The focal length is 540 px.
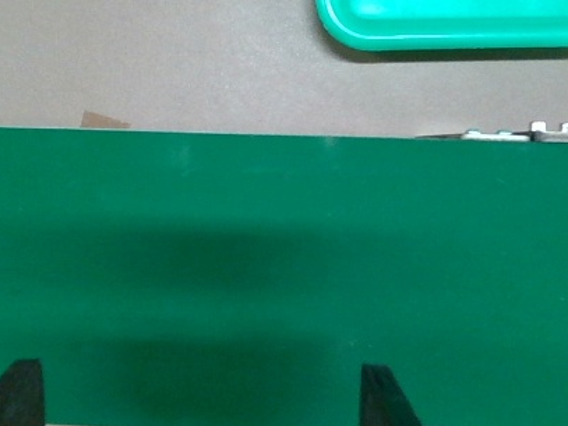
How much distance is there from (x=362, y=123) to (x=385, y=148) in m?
0.072

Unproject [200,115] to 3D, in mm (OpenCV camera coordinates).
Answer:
(-51, -59, 321)

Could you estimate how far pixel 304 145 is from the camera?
0.836ft

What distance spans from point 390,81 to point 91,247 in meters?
0.194

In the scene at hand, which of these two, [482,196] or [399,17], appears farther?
[399,17]

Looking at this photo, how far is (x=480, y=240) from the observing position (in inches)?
10.44

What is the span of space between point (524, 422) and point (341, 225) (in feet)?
0.435

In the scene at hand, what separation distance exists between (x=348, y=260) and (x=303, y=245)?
0.023m

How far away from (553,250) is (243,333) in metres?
0.153

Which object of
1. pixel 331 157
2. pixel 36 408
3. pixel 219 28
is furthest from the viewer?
pixel 219 28

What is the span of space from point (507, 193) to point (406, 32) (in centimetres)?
10.4

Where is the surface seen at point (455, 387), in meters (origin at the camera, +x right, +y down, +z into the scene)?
(0.083, 0.085, 0.274)

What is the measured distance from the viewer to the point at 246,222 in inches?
10.20

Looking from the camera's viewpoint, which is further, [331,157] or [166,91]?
[166,91]

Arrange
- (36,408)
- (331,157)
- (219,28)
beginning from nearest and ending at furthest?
1. (36,408)
2. (331,157)
3. (219,28)

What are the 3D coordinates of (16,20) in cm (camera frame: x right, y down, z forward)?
(-16.3, -11.7, 30.9)

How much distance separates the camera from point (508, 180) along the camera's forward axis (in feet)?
0.859

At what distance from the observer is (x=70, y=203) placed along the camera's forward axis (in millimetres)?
254

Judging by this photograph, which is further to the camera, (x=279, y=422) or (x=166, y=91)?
(x=166, y=91)

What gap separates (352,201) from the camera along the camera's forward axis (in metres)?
0.260

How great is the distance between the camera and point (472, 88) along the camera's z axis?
325mm

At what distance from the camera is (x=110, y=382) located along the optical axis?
0.267 metres

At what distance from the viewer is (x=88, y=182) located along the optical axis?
0.253 meters
